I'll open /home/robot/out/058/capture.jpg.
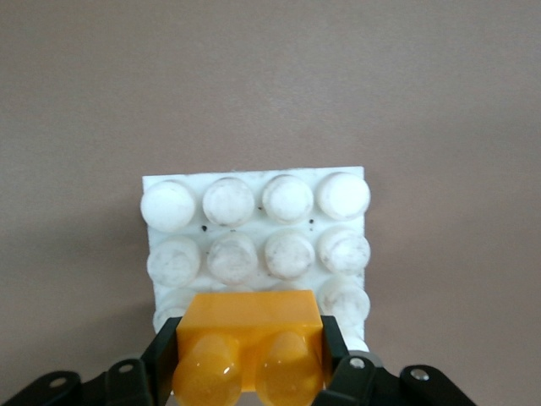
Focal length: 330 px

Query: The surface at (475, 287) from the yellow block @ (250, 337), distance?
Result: Around 16.4cm
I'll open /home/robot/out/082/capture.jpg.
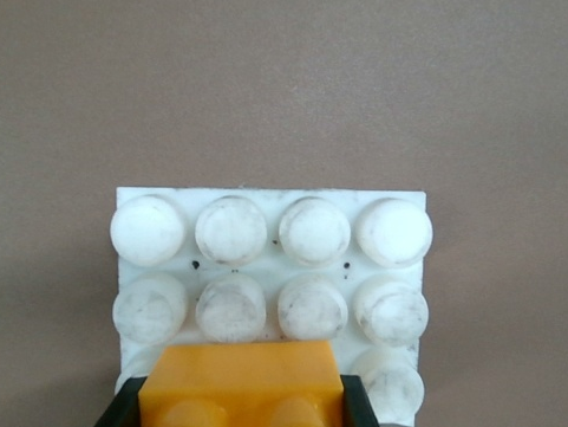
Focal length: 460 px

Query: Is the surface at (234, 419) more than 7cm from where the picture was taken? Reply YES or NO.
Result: YES
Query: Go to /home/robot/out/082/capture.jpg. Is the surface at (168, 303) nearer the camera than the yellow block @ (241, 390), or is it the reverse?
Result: The yellow block @ (241, 390)
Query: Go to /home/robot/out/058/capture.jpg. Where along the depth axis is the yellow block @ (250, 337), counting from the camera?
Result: Around 13.9cm
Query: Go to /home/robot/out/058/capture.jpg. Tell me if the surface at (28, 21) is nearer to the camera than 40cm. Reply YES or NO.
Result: YES
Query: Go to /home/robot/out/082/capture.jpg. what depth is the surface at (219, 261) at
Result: Around 17.1cm
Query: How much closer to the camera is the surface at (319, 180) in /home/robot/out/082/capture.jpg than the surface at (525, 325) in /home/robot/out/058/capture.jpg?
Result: 3.5cm
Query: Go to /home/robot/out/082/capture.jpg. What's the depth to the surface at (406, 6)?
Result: Around 18.6cm
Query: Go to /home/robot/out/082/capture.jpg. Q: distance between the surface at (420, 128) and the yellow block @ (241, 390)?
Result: Around 12.5cm
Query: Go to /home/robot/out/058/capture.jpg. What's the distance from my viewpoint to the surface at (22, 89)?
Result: Around 17.2cm
